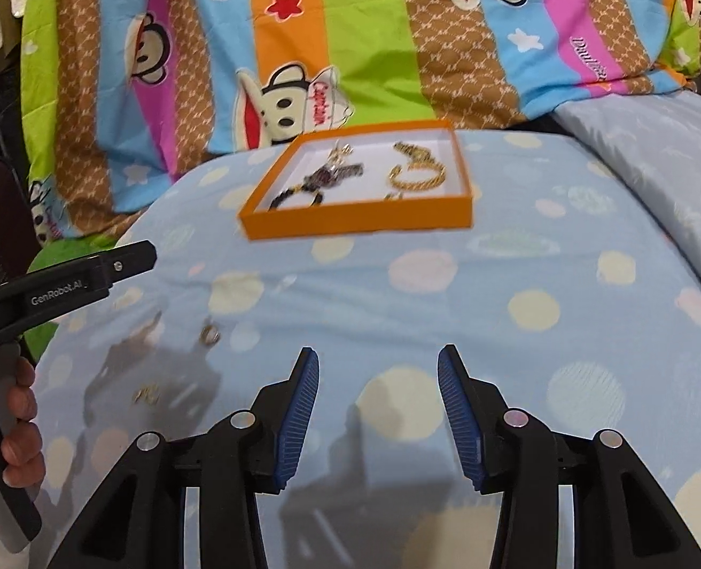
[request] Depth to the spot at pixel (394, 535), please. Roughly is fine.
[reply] Maybe 121 mm.
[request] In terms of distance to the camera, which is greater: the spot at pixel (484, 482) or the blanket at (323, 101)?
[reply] The blanket at (323, 101).
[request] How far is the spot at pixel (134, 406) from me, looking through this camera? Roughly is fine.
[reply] That's 201 mm.
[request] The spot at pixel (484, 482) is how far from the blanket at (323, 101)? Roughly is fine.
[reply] 576 mm
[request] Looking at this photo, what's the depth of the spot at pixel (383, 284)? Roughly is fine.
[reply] 234 mm.
